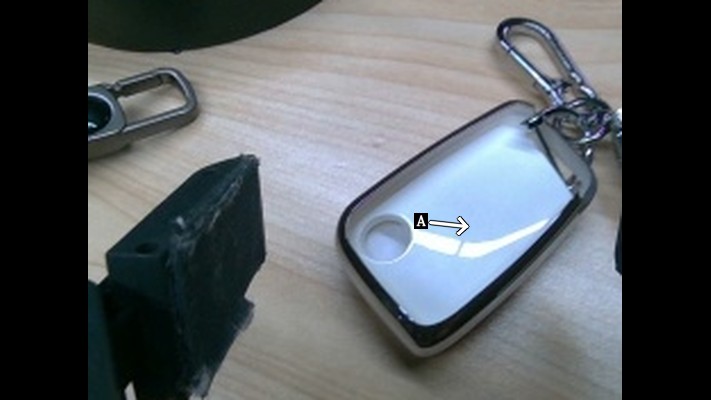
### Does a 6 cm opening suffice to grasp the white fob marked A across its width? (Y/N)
Y

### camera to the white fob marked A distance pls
approx. 12.2 cm

